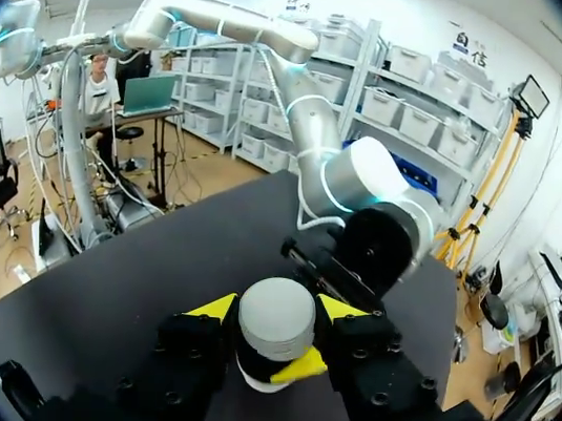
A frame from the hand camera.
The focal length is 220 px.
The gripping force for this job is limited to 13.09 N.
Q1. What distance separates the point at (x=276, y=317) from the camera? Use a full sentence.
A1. The distance from the camera to the point at (x=276, y=317) is 0.09 metres.

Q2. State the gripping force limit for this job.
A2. 13.09 N

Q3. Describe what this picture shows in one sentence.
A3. A gripper with yellow-tipped fingers holds a round, white-topped object above a dark table, with a white robot arm, storage shelves and a person at a laptop in the background.

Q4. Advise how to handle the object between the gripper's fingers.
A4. Keep a steady, gentle grip on its sides and lift it straight up so it doesn't slip or tip.

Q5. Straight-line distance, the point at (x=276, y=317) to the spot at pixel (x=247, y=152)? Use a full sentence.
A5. The segment joining the point at (x=276, y=317) and the spot at pixel (x=247, y=152) has a length of 2.29 metres.

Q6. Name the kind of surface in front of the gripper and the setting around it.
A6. It is a flat, dark tabletop in a lab or workshop-like room.

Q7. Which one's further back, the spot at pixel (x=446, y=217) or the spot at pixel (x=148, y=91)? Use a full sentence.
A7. In this photo, of the spot at pixel (x=446, y=217) and the spot at pixel (x=148, y=91), the more distant one is the spot at pixel (x=446, y=217).

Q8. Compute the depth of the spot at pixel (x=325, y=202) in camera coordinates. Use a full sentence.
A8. The spot at pixel (x=325, y=202) appears at a camera distance of 0.36 metres.

